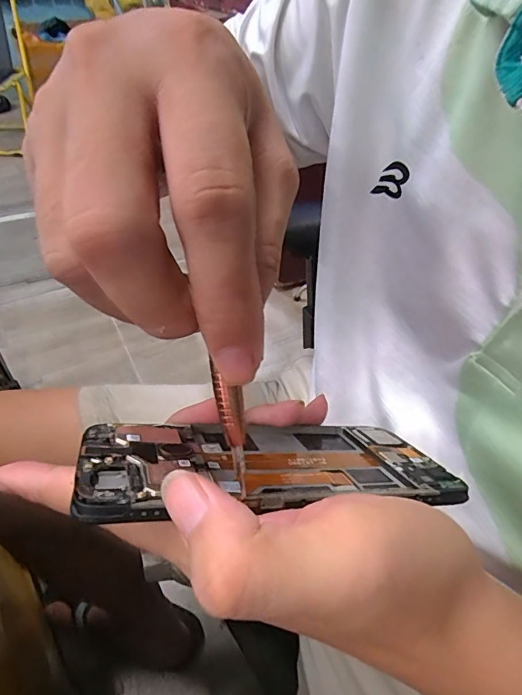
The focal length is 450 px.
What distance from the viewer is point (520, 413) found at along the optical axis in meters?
0.226

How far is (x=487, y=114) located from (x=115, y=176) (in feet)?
0.615

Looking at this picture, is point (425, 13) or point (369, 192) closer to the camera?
point (425, 13)

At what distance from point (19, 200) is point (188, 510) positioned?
2.216 metres

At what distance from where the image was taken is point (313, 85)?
29.6 centimetres

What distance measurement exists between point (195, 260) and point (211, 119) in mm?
36

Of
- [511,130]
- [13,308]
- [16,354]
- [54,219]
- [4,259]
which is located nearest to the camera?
[54,219]

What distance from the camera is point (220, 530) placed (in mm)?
113

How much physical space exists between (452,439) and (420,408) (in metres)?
0.025

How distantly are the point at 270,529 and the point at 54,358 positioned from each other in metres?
1.238

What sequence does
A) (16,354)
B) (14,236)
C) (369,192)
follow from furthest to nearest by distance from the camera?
(14,236), (16,354), (369,192)

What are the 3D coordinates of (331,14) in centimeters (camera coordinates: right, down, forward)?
(4.2, -19.7, 26.5)

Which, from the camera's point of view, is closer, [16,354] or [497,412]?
[497,412]

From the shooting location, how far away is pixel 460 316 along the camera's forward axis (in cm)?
24.3

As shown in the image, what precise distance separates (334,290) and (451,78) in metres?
0.132

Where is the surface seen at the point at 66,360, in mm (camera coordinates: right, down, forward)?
(-522, 35, 1209)

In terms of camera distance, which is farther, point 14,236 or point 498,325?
point 14,236

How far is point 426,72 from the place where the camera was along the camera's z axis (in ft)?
0.767

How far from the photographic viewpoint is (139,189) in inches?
4.22

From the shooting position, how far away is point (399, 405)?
28.8cm

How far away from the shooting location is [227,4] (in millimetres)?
1118

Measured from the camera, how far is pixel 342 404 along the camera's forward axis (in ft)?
1.028

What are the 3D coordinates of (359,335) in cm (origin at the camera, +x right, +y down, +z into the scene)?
(6.6, -0.8, 30.1)
